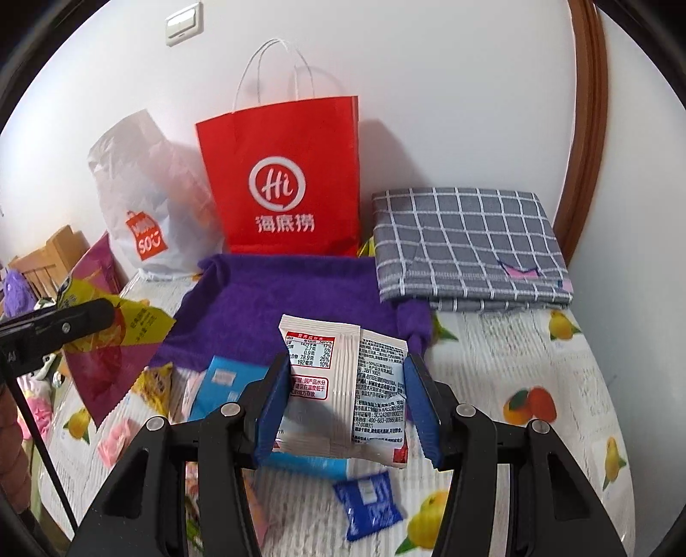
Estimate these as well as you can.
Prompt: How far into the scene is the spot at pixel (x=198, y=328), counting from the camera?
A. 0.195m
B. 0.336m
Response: B.

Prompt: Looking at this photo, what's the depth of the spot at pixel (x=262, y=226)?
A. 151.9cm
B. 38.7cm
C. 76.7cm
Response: B.

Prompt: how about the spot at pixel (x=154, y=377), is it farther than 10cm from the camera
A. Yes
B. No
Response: A.

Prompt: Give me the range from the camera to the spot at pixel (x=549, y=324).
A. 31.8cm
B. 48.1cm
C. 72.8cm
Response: A.

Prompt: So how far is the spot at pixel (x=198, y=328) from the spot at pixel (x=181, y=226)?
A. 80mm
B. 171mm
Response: B.

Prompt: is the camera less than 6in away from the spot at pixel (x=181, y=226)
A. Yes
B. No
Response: B.

